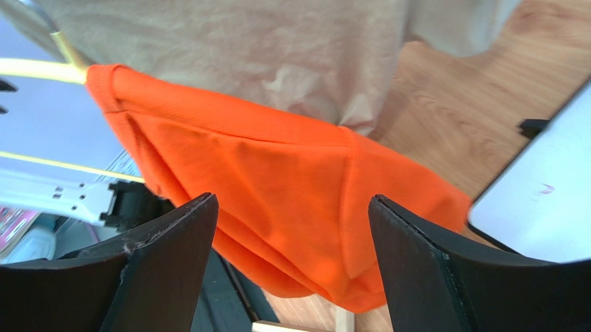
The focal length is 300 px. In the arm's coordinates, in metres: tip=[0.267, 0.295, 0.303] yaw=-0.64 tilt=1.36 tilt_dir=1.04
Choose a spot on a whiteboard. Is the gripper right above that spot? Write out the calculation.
Whiteboard: at (530, 211)
Spot straight below the gripper: (392, 265)
Gap right in the picture ≈ 0.147 m
Gap up in the picture ≈ 0.034 m
Picture right, in the arm's axes = (cos(yaw), sin(yaw)) = (cos(-0.64), sin(-0.64)) = (0.802, -0.597)
Picture up, in the arm's axes = (-sin(yaw), cos(yaw)) = (0.597, 0.802)
Move = gap right × picture right + gap up × picture up = 0.147 × (0.802, -0.597) + 0.034 × (0.597, 0.802) = (0.138, -0.060) m
New position = tip + move = (0.267, 0.295) + (0.138, -0.060) = (0.405, 0.235) m
Length of the move = √(0.138² + (-0.060)²) = 0.150 m
Lined up (within 0.02 m)? 0.150 ≥ 0.02, so no
